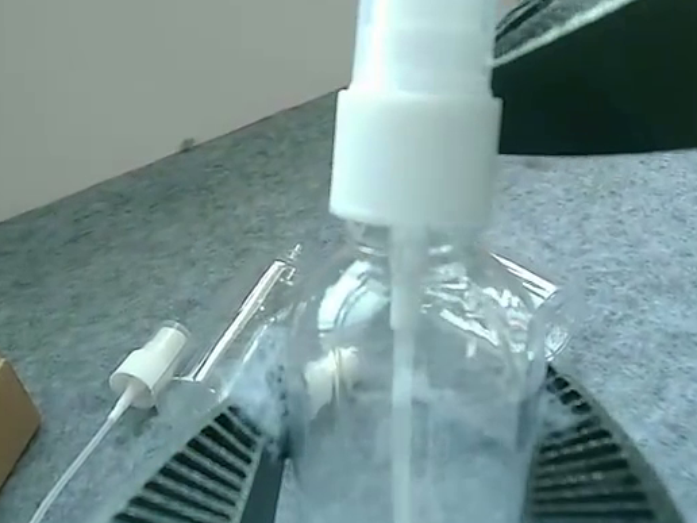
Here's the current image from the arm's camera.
Q: Less than 80 cm from the camera: is that where pixel (555,293) is? Yes or no?
A: Yes
Q: If I'm looking through this camera, how far away is pixel (287,414)? Answer in centimetres. Number only.
A: 10.2
Q: Compared to pixel (401,503), how much farther from the lens is pixel (246,188)? Answer in centimetres. Number only.
A: 33.5
Q: How much farther than pixel (108,347) is pixel (200,223) from the camera? Answer in centimetres. Number only.
A: 8.8
